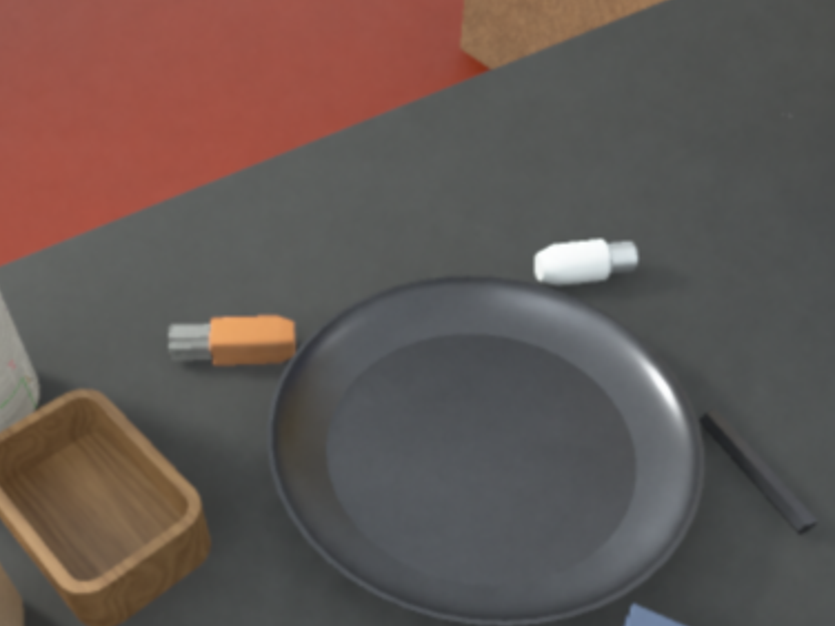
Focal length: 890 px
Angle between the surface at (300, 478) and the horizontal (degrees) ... 31
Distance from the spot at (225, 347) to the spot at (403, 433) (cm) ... 7.2
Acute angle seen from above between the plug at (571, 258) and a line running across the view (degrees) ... 12
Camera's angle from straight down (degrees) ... 45
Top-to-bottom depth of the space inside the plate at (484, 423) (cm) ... 1.3
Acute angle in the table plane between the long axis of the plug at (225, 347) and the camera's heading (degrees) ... 83
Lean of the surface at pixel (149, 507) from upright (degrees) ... 90
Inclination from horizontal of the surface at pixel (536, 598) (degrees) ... 27
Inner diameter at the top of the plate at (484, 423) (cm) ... 14.1
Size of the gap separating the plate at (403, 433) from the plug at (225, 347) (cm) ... 0.7
